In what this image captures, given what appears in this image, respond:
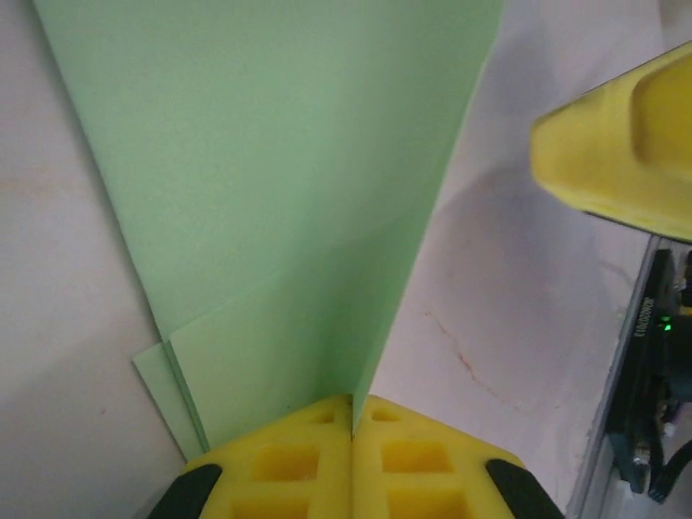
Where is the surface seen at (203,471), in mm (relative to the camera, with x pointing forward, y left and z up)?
(62, 21, -31)

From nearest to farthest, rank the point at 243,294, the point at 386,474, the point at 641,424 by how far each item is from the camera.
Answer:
1. the point at 386,474
2. the point at 243,294
3. the point at 641,424

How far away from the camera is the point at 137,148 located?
7.0 cm

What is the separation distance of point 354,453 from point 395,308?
0.054 metres

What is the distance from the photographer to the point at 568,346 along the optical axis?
210mm

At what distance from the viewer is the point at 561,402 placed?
0.667ft

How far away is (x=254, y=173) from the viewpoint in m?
0.086

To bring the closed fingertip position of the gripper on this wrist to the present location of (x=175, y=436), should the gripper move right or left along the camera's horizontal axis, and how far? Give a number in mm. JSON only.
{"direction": "left", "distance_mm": 32}

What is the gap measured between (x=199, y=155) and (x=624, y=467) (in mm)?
319

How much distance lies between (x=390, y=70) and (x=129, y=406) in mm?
103

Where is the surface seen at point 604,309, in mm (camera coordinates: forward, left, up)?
(255, -157, -31)

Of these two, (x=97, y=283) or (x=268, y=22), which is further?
(x=268, y=22)

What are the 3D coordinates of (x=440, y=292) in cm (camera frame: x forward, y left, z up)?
(13.2, -2.9, -1.0)

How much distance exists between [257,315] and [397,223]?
5.0 cm

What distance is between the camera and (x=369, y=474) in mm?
61

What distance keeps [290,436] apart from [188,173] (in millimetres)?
49

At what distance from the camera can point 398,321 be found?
118 mm

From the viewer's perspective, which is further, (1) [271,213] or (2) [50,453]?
(1) [271,213]

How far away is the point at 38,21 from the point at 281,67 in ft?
0.143

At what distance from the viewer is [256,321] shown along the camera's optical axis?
86 millimetres

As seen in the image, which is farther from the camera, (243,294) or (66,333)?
(243,294)

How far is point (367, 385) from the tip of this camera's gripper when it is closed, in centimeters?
0.7

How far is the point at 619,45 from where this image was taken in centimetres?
28.6

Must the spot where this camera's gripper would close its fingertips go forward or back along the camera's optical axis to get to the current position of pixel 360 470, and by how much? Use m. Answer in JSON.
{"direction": "back", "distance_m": 0.032}

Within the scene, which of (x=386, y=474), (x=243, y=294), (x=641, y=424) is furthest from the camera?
(x=641, y=424)

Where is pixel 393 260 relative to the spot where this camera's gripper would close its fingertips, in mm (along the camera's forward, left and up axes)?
(24, -11, 35)

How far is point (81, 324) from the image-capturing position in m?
0.064
